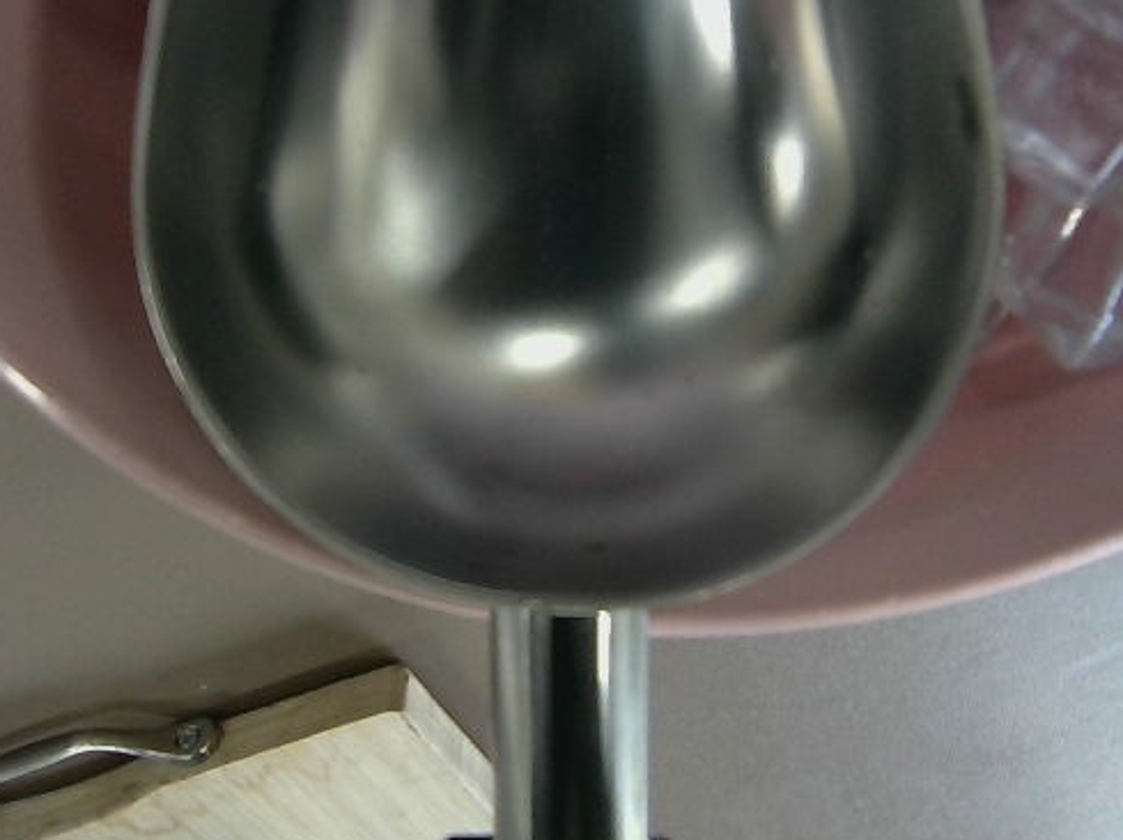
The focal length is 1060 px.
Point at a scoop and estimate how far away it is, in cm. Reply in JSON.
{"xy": [568, 166], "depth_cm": 13.3}
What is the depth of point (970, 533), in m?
0.151
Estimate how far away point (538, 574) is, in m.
0.120
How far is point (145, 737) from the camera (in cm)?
31.0
